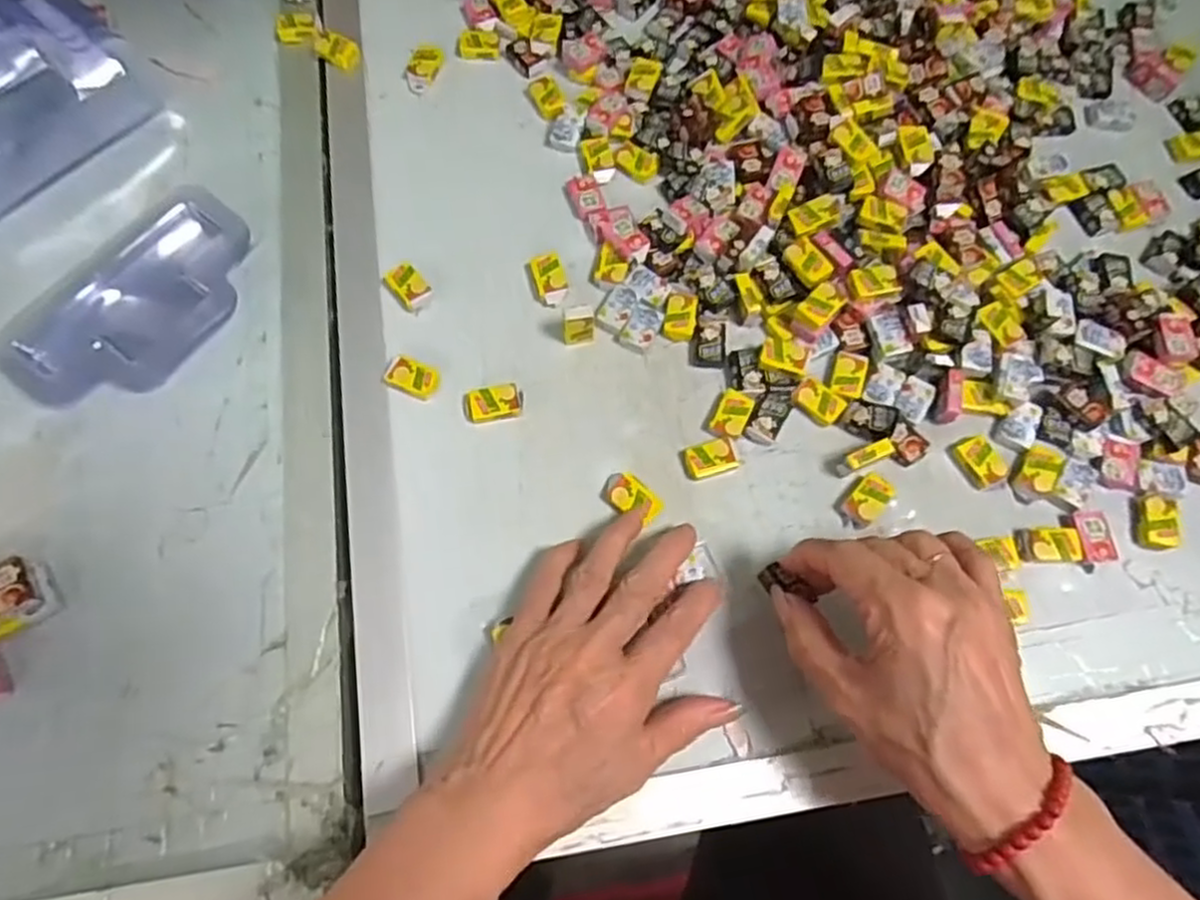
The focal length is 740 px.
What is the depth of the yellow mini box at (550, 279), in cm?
41.6
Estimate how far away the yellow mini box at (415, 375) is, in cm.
39.4
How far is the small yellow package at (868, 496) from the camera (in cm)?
37.4
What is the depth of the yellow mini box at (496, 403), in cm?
39.4
